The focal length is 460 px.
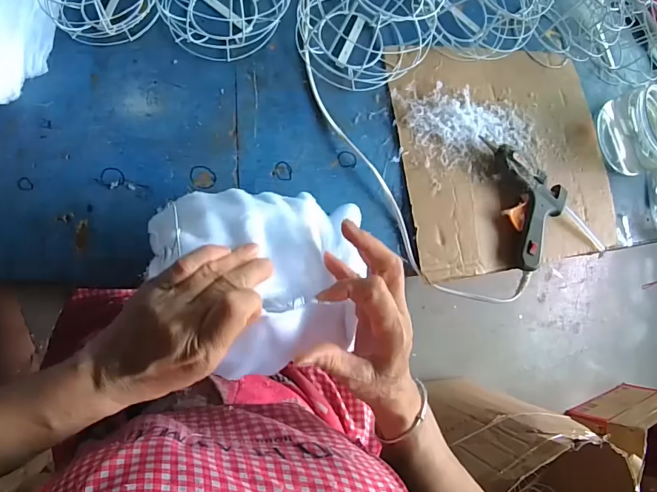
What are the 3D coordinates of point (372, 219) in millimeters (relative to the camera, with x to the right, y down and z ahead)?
(45, -26, 466)

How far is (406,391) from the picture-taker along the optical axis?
33.5cm

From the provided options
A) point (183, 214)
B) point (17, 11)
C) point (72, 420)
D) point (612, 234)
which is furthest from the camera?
point (612, 234)

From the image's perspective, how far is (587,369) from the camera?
127.8 centimetres

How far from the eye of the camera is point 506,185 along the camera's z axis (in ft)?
1.62

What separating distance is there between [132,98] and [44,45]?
0.416 ft

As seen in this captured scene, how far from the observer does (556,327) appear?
4.230 feet

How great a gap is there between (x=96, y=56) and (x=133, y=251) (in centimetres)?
21.6

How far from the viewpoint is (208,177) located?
1.420 ft

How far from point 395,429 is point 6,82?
18.92 inches

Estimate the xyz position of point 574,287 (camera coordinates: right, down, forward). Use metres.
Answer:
(0.779, 0.151, 1.288)

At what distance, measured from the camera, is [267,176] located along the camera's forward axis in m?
0.45

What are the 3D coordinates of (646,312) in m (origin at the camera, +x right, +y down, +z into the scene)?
(1.133, 0.273, 1.321)

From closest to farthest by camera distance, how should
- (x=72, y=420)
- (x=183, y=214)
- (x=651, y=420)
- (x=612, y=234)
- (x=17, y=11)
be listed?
(x=72, y=420)
(x=183, y=214)
(x=17, y=11)
(x=612, y=234)
(x=651, y=420)

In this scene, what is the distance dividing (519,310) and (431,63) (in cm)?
96.0

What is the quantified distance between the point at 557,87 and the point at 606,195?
16.2 cm

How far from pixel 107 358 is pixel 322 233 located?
18.8 cm

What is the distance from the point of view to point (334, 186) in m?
0.46

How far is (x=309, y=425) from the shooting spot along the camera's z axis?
1.154 feet

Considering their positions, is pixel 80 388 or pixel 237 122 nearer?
pixel 80 388

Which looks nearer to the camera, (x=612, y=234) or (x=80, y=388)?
(x=80, y=388)

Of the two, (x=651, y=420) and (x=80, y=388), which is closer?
(x=80, y=388)

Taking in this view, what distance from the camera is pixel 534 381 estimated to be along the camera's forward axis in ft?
4.05
